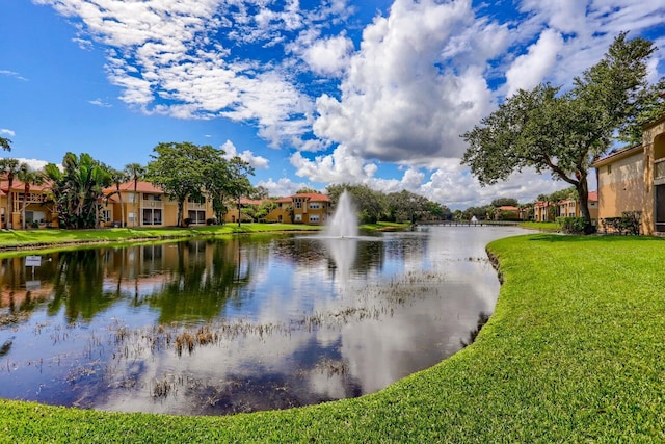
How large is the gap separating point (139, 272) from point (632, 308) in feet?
69.7

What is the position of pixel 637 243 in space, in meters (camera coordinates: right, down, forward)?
(14.98, 1.07, 18.50)

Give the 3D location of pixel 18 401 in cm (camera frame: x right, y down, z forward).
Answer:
(-482, 276, 578)

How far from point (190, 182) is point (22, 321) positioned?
47.7 m

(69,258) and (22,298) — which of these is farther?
(69,258)

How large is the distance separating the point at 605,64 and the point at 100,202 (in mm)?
58769

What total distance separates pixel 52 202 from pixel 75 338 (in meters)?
51.6

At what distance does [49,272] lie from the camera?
2017 centimetres

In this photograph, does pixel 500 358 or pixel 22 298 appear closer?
pixel 500 358

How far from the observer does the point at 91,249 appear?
33031 mm

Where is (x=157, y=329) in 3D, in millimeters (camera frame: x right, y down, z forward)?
(-4964, 3034, 10680)

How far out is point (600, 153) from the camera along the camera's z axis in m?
35.4

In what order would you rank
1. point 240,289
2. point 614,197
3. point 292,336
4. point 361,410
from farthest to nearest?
point 614,197 → point 240,289 → point 292,336 → point 361,410

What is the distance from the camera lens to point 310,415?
5.24 meters

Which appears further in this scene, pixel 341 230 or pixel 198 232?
pixel 341 230

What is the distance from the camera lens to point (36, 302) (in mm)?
13914

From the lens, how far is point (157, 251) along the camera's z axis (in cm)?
3238

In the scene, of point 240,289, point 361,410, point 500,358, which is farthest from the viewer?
point 240,289

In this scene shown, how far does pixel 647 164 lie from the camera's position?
24.1 metres

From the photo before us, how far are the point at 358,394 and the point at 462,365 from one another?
193 cm

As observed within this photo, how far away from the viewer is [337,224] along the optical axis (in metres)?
74.5

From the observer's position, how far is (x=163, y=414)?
5.61m

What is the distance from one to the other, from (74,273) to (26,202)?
37.1 meters
